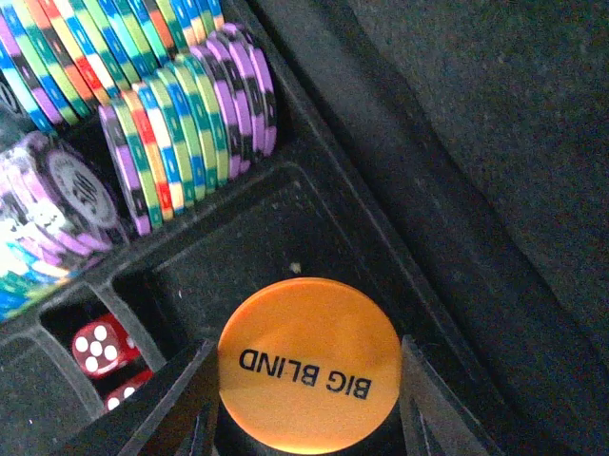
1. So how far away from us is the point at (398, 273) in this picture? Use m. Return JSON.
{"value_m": 0.103}
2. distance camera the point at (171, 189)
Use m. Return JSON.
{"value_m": 0.103}
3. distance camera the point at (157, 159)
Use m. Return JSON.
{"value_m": 0.098}
